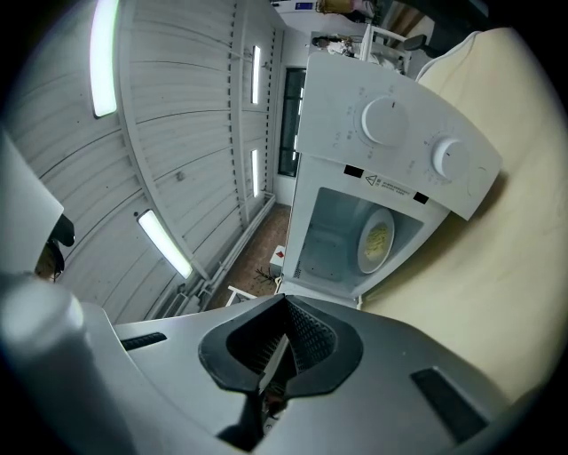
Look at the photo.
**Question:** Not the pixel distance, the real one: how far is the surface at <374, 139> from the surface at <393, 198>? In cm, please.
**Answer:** 9.9 centimeters.

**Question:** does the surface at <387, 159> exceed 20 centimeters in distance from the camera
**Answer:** No.

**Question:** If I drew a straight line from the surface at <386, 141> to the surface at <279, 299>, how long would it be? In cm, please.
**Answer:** 16.2 centimeters.

